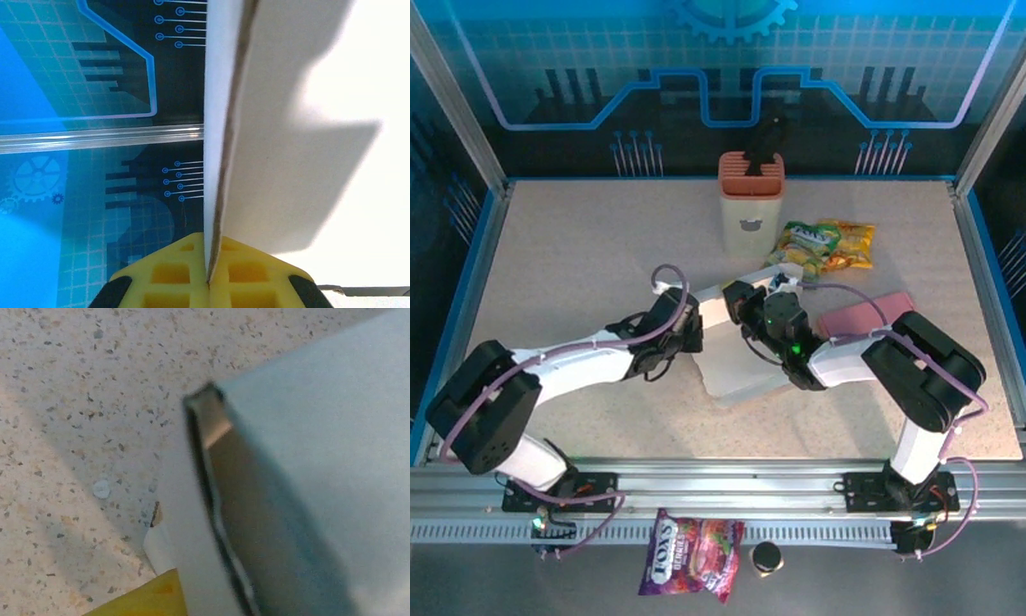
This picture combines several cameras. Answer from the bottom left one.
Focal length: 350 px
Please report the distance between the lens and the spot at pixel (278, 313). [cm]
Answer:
19.1
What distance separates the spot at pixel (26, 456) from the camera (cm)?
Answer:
14.0
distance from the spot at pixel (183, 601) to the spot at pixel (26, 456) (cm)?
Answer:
10.1
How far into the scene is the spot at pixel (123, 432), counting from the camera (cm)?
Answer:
15.4
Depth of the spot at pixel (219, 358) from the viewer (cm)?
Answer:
17.5
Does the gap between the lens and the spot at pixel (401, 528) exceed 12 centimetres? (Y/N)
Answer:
N
